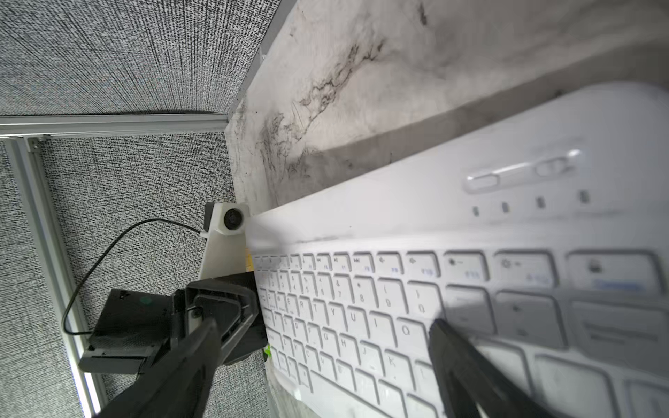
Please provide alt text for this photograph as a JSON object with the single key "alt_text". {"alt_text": "A tilted close-up of a white keyboard on a marbled surface, with grey fabric panels and a black mechanical device in the background."}
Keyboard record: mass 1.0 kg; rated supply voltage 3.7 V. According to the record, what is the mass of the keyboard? The mass of the keyboard is recorded as 1.0 kg.
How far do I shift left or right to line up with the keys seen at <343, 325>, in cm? With respect to the gripper tips, the lateral displacement of the keys seen at <343, 325> is 0.8 cm to the right.
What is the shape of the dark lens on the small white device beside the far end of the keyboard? It is round.
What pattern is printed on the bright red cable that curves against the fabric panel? The cable is black, not red.
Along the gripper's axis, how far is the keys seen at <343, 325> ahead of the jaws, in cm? Only counting the approach direction, the keys seen at <343, 325> are forward of the fingertip plane by 2.9 cm.
